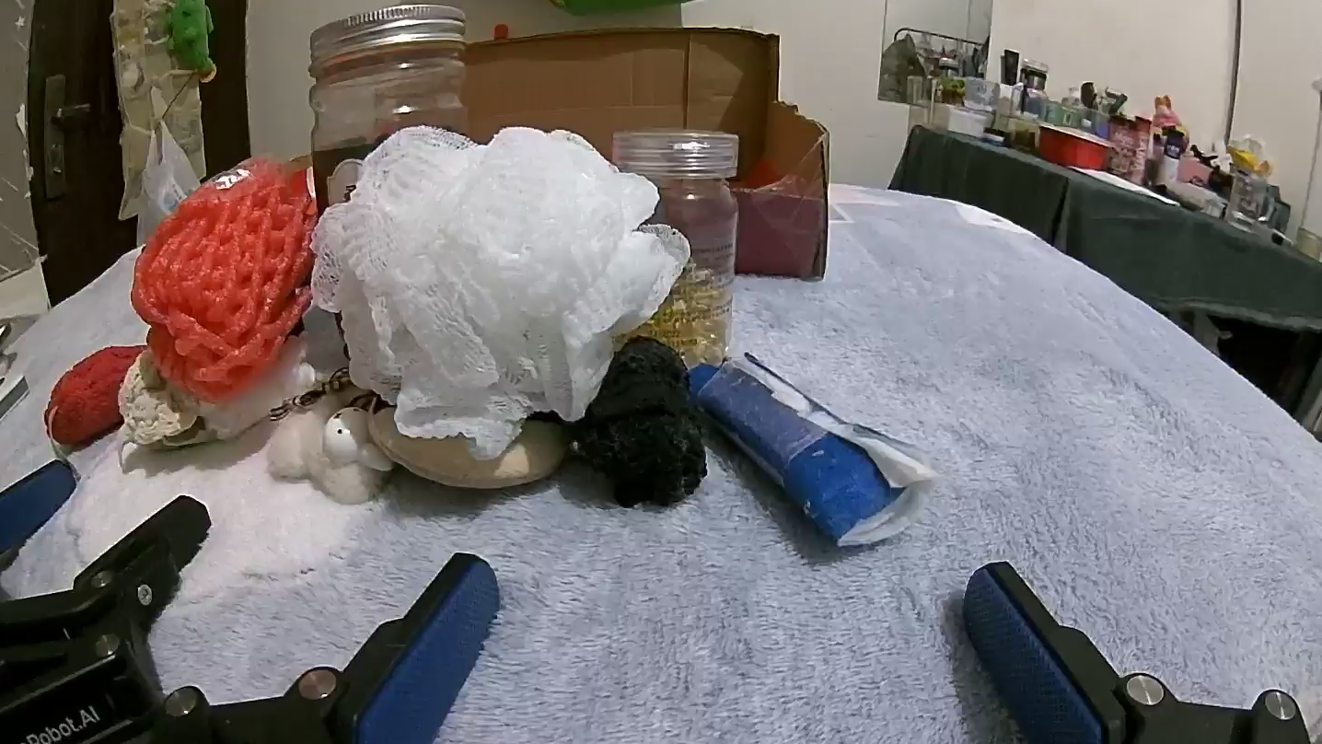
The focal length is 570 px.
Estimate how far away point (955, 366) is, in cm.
19.9
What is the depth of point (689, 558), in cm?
11.8
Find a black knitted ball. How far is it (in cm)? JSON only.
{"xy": [646, 428], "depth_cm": 12.3}
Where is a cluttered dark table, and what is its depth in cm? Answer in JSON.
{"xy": [1148, 212], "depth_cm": 70.2}
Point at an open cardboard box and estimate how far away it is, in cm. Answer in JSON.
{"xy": [660, 92], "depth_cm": 43.7}
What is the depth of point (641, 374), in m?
0.128
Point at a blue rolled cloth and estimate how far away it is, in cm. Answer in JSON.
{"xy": [807, 451], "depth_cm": 12.7}
